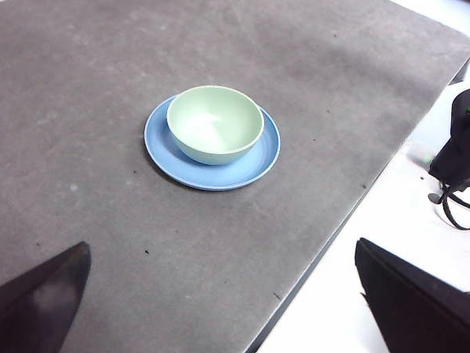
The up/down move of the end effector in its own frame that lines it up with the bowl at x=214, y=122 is 0.064 m down.
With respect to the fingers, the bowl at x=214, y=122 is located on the left.
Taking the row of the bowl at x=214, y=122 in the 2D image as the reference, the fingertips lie below it.
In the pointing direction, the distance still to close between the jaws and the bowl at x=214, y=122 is 0.441 m.
